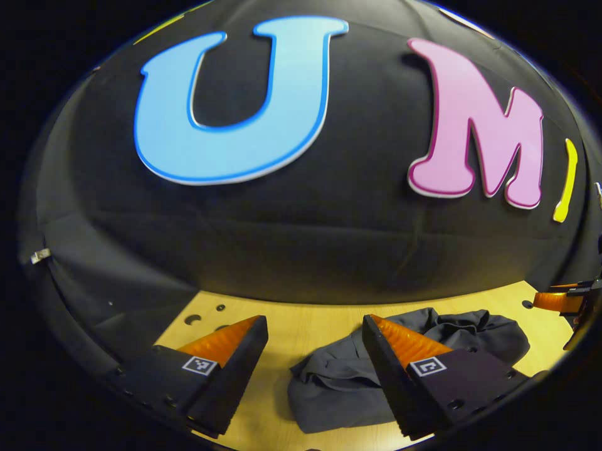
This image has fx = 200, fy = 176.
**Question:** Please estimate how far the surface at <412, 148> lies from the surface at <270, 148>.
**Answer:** 177 mm

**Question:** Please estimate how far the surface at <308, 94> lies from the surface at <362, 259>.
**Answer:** 288 mm

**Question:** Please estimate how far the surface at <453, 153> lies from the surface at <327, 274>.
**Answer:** 303 mm

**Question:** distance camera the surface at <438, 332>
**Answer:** 293 mm

